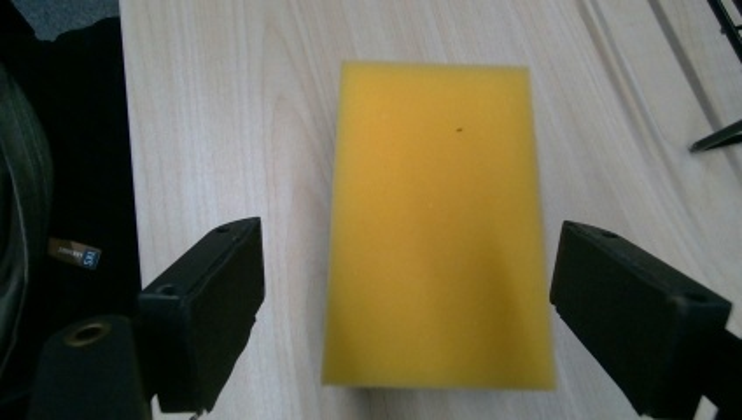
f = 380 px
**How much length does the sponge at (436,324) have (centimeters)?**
About 10.7 centimeters, I think.

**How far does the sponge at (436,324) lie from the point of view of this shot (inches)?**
Close to 4.5 inches.

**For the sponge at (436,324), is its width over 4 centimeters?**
Yes

